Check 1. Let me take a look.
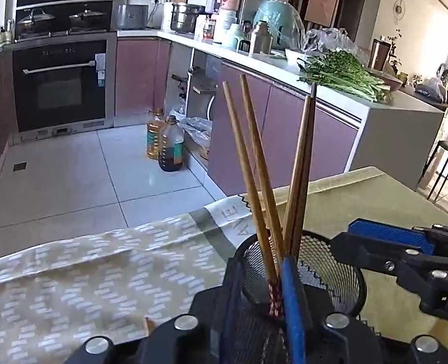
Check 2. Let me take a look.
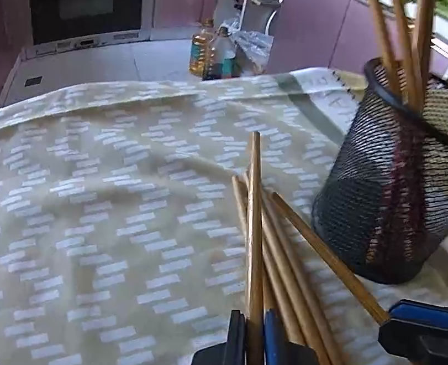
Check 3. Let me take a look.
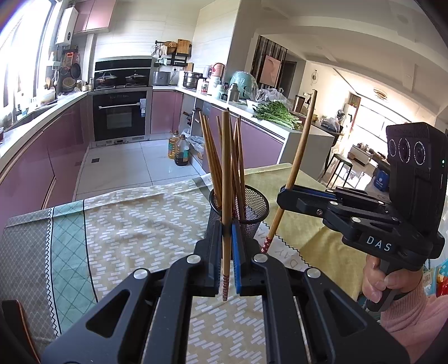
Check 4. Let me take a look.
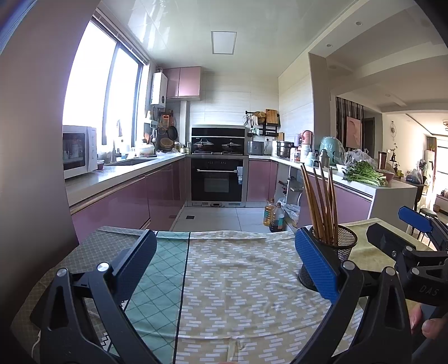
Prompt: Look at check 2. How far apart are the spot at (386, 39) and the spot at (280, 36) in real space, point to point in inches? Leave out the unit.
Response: 52.0

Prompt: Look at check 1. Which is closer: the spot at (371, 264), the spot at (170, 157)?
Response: spot at (371, 264)

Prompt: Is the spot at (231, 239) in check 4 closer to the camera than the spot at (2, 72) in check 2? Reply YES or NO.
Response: YES

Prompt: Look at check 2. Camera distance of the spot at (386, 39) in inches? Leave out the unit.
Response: 5.7

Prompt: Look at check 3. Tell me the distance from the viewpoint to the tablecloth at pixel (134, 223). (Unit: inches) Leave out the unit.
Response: 10.9

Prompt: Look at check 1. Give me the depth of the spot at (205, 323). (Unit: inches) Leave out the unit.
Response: 3.1

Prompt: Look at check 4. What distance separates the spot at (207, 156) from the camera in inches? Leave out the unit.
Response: 95.3

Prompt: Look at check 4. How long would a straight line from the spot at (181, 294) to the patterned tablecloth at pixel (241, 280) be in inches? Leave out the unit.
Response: 4.1

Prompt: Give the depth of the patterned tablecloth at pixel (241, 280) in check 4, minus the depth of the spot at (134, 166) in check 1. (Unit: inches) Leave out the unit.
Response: -62.1

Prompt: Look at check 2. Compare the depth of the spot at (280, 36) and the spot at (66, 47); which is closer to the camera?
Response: spot at (280, 36)

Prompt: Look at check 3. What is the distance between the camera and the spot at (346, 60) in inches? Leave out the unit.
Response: 95.8

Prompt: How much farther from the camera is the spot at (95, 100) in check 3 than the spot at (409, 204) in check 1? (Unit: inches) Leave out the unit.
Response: 42.9

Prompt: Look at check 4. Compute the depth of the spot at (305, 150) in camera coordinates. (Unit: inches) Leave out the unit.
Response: 70.1

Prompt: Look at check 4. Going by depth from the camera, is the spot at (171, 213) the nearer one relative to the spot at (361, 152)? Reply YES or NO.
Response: NO

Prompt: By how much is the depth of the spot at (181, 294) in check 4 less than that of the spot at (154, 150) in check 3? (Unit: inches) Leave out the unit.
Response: 72.5

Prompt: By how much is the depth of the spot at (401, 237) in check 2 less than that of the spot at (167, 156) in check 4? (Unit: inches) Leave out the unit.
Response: 69.7

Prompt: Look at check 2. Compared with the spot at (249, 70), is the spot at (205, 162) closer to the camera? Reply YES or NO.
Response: YES

